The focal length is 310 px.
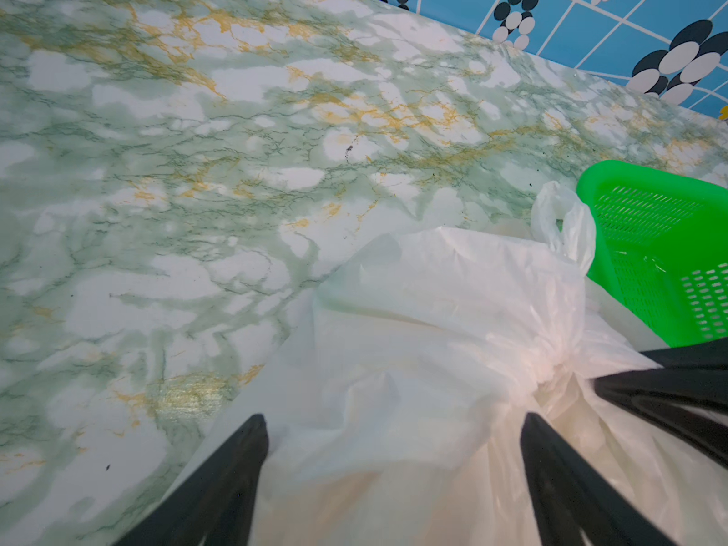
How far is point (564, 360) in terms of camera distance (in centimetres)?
12.7

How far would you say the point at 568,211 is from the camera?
0.515 feet

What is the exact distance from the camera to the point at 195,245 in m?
0.253

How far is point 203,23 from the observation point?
0.321 metres

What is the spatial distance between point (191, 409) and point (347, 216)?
18.1 cm

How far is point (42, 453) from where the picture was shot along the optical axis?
201mm

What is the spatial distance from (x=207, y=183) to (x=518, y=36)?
0.522m

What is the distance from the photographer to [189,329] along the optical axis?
0.235 metres

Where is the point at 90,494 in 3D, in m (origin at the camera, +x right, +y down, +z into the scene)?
(-0.154, 0.117, 0.199)

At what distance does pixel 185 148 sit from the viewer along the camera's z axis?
0.903 ft

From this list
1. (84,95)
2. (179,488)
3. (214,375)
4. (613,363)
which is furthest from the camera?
(84,95)

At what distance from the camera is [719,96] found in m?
0.520

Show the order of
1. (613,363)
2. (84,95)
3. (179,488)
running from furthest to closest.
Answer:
(84,95) → (613,363) → (179,488)

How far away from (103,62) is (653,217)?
1.854 feet

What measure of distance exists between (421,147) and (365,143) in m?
0.066

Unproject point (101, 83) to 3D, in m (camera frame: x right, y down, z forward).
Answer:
(-0.224, -0.153, 0.277)

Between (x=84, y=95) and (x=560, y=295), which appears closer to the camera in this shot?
(x=560, y=295)

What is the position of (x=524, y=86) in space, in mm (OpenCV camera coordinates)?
(238, -258, 417)

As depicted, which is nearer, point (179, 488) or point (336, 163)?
point (179, 488)

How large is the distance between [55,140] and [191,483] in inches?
11.90

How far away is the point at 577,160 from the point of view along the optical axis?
0.392 metres

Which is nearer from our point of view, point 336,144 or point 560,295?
point 560,295
